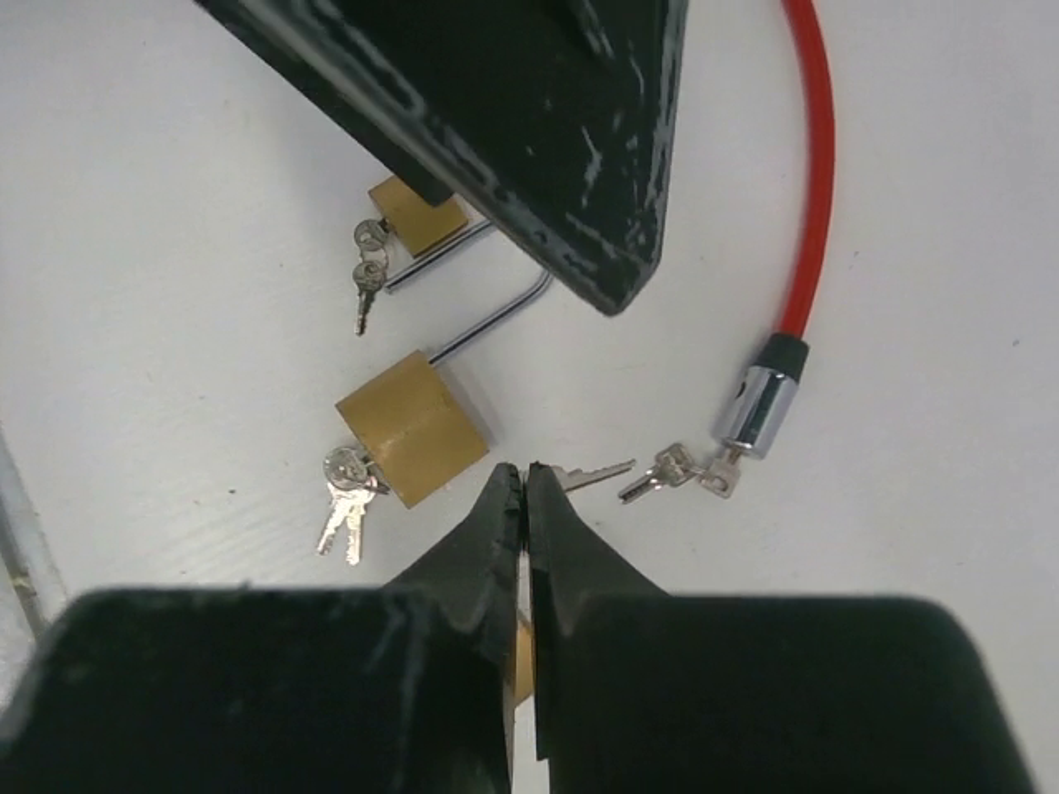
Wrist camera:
[request] how long the silver cylinder near (x=752, y=422) in real life
I need it in centimeters. Digits only.
[reply] 4.1
[request] For this image, determine the depth of the padlock near (x=417, y=437). I need it in centimeters. Digits only.
[reply] 28.4
[request] How broad is the silver cylinder near (x=752, y=422) in centimeters? Digits only.
[reply] 2.4
